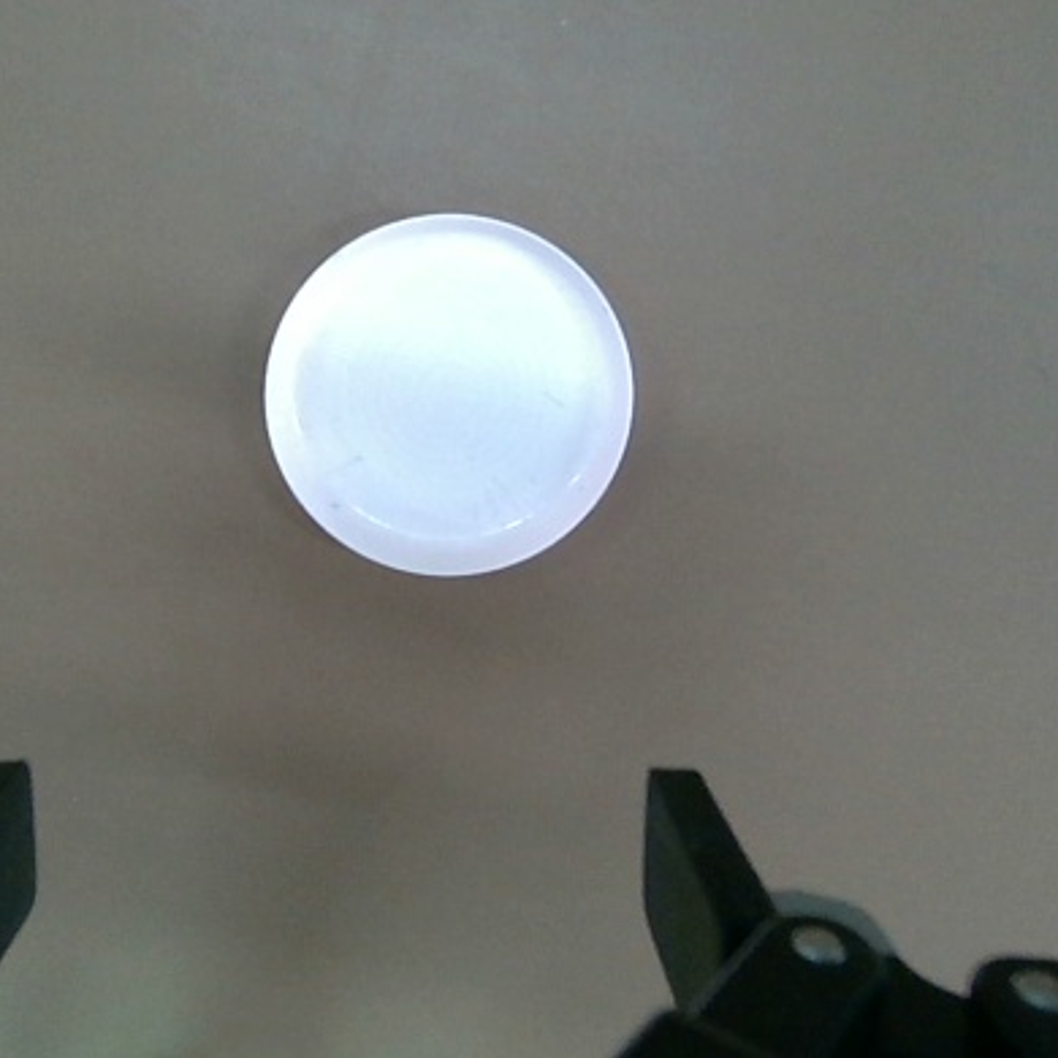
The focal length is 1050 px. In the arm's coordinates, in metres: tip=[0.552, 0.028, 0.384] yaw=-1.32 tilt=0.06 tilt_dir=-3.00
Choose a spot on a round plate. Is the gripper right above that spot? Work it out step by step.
Round plate: pixel (451, 386)
Spot straight below the gripper: (395, 398)
Error right in the image: about 0.029 m
Error up in the image: about 0.006 m
Image right, in the arm's axes = (cos(yaw), sin(yaw)) = (cos(-1.32), sin(-1.32)) = (0.248, -0.969)
Image up, in the arm's axes = (-sin(yaw), cos(yaw)) = (0.969, 0.248)
Move = error right * image right + error up * image up = 0.029 * (0.248, -0.969) + 0.006 * (0.969, 0.248) = (0.013, -0.027) m
New position = tip + move = (0.552, 0.028) + (0.013, -0.027) = (0.565, 0.001) m
Distance to move = sqrt(0.013^2 + (-0.027)^2) = 0.030 m
Lined up (within 0.02 m)? 0.030 >= 0.02, so no
